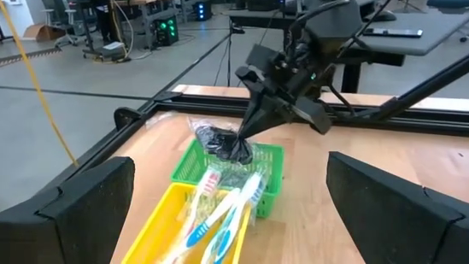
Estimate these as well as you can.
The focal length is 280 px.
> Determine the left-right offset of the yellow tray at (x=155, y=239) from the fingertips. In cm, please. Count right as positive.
-6.9
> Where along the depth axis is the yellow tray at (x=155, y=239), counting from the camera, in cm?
33.0
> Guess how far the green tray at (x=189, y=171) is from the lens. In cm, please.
44.4
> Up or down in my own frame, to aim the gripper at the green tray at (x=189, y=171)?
down
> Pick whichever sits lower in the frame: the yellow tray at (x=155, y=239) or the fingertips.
the yellow tray at (x=155, y=239)
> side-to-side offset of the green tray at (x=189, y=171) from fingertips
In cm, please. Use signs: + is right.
-3.5
